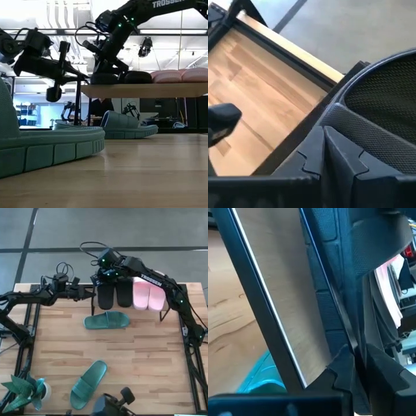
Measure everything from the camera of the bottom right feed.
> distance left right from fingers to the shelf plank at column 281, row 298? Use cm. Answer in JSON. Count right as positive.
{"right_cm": -4.7}
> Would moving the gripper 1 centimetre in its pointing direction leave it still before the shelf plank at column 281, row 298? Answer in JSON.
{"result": true}
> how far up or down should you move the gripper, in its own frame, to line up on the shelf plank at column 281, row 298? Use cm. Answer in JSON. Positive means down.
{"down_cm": -2.5}
